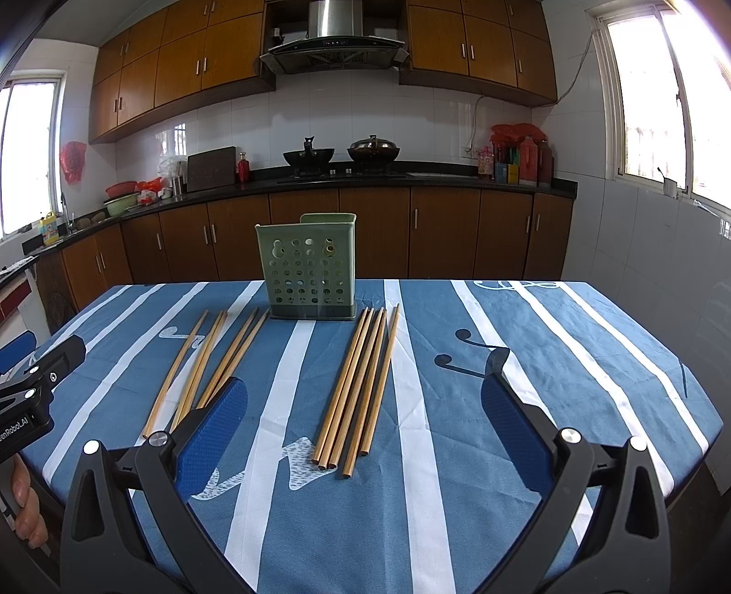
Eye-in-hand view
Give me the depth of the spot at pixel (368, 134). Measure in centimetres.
~174.5 centimetres
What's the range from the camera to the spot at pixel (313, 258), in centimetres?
~36.5 centimetres
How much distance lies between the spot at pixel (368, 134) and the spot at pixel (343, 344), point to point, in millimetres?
~1833 millimetres
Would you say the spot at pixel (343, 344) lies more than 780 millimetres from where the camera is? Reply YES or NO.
NO
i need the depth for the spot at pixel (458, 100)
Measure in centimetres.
~163.7 centimetres
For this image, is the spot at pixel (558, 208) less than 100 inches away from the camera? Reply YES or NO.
YES
